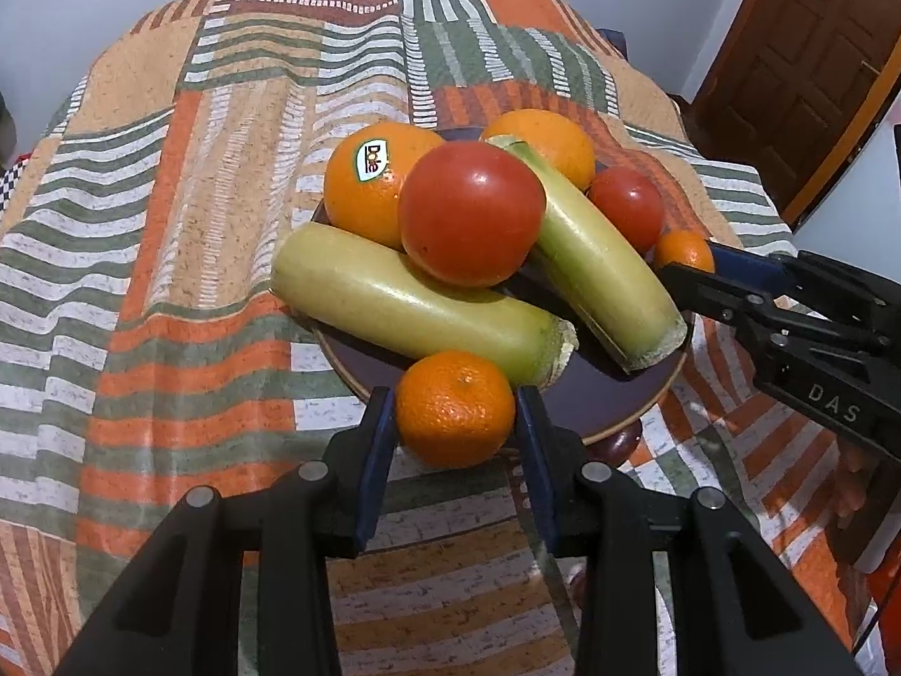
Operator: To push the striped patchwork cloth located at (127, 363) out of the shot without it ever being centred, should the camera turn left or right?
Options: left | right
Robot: right
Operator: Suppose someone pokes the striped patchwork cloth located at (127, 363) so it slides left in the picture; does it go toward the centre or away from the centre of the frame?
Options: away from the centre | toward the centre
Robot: away from the centre
